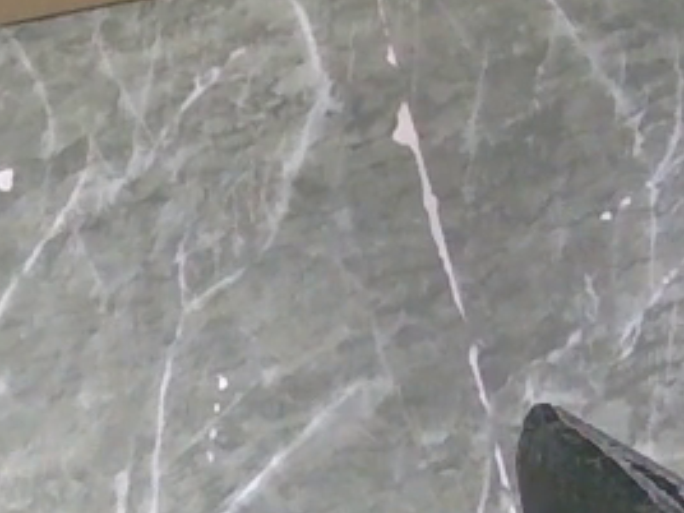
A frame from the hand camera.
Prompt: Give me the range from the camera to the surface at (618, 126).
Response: 486 mm

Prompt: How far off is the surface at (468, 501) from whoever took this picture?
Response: 426 mm

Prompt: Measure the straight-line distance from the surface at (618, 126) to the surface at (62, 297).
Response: 248 mm

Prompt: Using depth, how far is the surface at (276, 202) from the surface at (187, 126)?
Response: 55 mm

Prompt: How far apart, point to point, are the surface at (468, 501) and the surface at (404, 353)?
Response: 63 mm

